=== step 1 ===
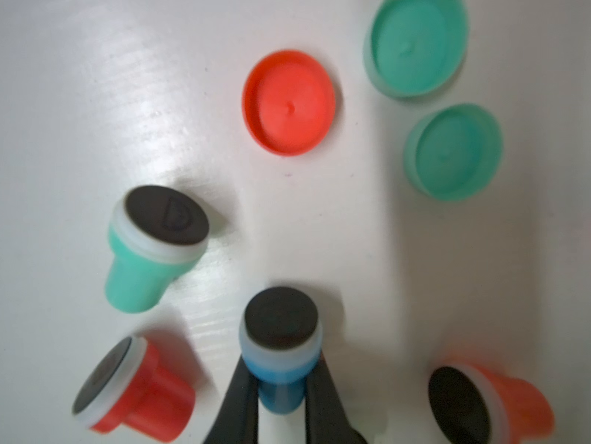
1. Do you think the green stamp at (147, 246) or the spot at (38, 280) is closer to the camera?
the green stamp at (147, 246)
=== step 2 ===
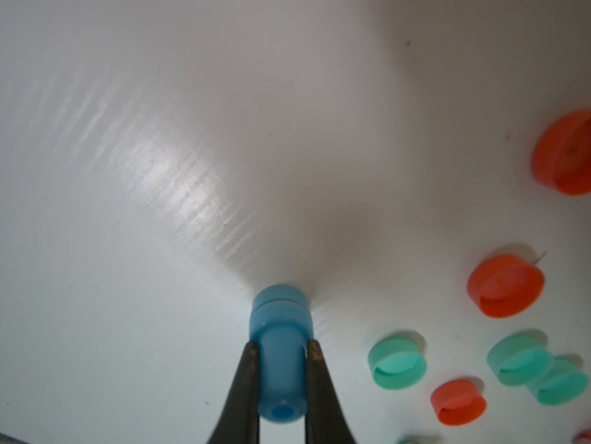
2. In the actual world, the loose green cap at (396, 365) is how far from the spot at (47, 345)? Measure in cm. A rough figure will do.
about 16 cm
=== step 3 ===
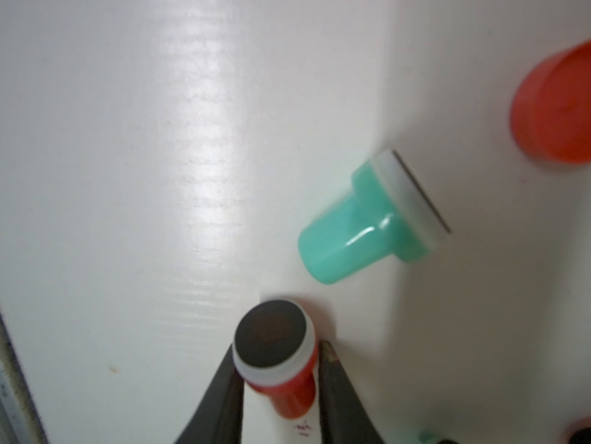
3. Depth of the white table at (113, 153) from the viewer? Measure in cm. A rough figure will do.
about 8 cm
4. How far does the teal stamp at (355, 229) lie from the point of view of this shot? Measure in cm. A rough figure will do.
about 6 cm
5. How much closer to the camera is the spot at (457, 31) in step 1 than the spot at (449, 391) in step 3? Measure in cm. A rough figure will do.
3 cm
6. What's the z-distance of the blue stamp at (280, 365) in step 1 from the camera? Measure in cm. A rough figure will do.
about 7 cm
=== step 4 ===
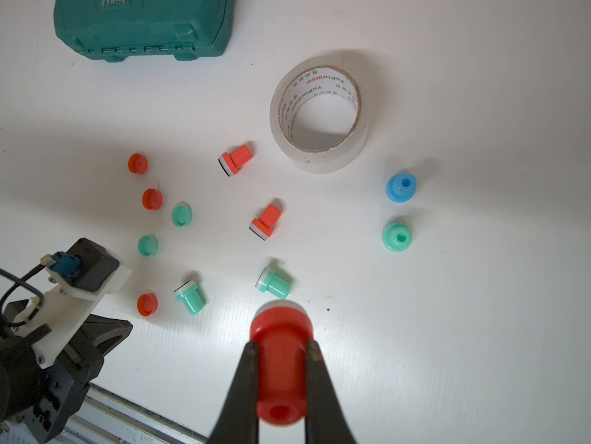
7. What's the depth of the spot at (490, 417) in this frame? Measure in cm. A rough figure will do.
about 24 cm
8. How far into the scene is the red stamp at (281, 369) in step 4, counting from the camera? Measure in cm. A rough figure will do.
about 8 cm
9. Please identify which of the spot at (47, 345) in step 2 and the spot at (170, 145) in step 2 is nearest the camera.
the spot at (170, 145) in step 2
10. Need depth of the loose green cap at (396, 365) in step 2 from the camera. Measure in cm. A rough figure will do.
about 13 cm
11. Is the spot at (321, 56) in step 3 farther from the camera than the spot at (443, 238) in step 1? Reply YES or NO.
NO
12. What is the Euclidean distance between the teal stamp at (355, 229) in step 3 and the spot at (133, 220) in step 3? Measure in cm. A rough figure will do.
about 8 cm
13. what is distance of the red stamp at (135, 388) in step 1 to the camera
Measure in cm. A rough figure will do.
about 8 cm
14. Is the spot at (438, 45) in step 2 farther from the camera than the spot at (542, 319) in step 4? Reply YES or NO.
NO
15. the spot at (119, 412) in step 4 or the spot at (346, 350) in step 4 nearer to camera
the spot at (346, 350) in step 4
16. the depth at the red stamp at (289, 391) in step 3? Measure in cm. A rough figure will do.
about 7 cm
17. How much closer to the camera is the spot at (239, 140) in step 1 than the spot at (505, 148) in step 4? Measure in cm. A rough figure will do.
17 cm
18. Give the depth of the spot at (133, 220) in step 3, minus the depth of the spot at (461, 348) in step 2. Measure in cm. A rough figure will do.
-5 cm
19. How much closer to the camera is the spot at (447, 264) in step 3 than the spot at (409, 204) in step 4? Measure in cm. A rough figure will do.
18 cm
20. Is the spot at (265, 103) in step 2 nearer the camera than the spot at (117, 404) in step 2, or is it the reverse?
the spot at (265, 103) in step 2
